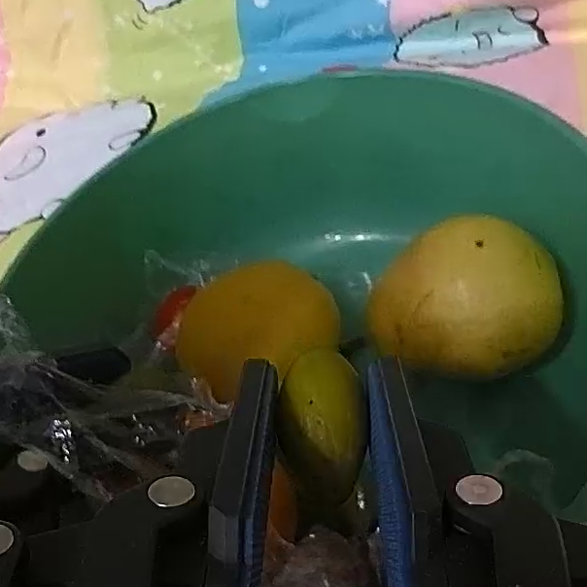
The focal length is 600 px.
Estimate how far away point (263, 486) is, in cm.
8.6
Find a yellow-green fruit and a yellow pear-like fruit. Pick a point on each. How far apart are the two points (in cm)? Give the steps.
Yellow-green fruit: at (466, 301), depth ≈ 17.4 cm
Yellow pear-like fruit: at (266, 310), depth ≈ 19.2 cm
Difference in the image plane ≈ 6.1 cm
Depth difference = 19.2 − 17.4 = 1.8 cm
Total distance = √(difference in the image plane² + depth difference²) = √(6.1² + 1.8²) = 6.4 cm
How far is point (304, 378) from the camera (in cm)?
11.6
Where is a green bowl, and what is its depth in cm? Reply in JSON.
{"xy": [321, 174], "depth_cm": 24.6}
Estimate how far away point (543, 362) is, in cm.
18.8
